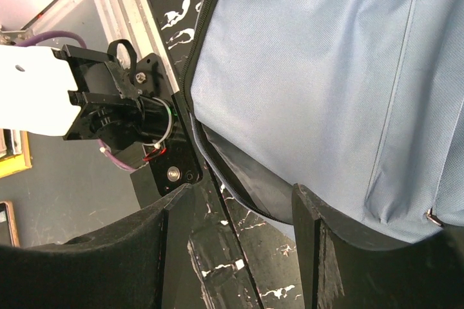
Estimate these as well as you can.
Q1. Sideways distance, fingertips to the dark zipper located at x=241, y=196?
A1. Left: 5mm.

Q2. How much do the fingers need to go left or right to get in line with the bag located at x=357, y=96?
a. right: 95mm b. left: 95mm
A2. a. right: 95mm

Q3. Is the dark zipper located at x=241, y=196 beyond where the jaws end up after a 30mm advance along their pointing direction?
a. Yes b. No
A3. a. Yes

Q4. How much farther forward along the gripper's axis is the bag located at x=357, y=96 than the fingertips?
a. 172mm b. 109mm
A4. b. 109mm

